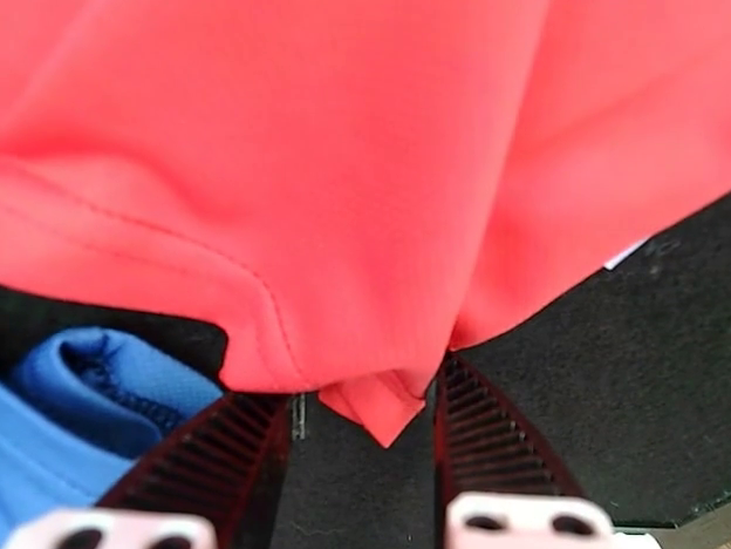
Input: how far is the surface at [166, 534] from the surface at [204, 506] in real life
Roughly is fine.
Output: 10 mm
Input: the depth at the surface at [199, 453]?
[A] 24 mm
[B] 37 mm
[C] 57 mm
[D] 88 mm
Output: D
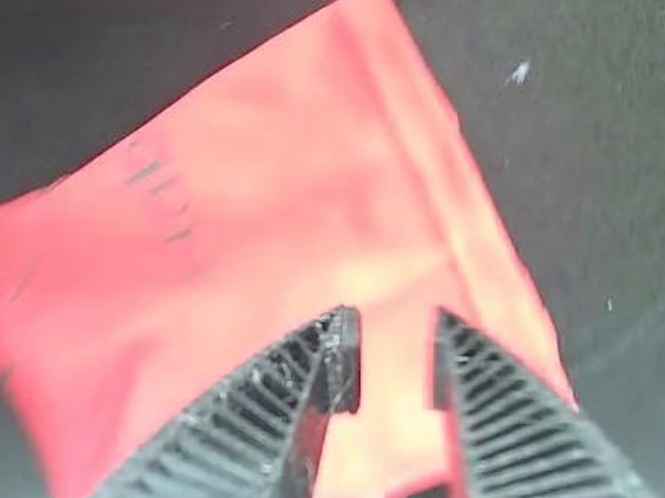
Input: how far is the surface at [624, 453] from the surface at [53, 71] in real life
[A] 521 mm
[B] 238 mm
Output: B
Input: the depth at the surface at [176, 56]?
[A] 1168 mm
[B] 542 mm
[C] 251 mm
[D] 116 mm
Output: C
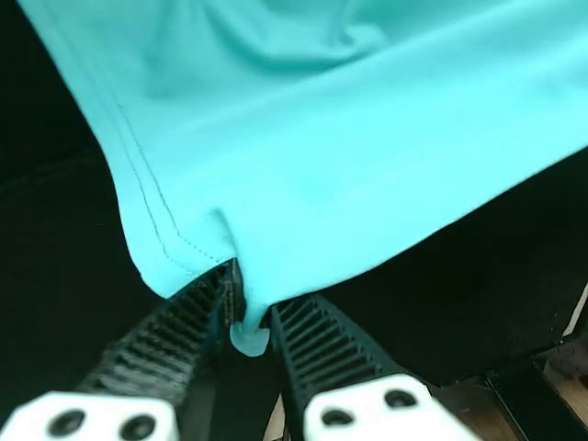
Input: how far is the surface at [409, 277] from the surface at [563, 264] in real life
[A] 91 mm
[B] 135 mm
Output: A
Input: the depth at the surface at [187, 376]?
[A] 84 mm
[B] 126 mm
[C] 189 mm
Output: A
